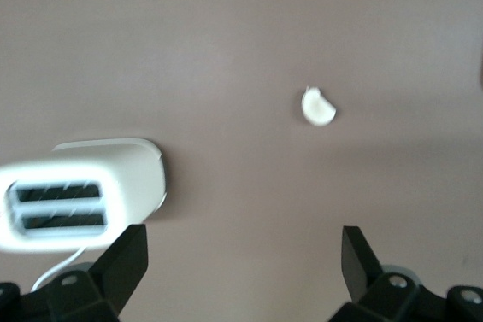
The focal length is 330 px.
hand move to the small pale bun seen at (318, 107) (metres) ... 0.10 to the right, 0.05 up, 0.41 forward
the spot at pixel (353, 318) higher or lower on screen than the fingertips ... lower
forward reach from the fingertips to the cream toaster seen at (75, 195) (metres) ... 0.30
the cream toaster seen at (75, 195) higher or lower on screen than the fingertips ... higher
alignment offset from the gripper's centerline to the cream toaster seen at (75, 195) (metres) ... 0.26 to the left, 0.07 down
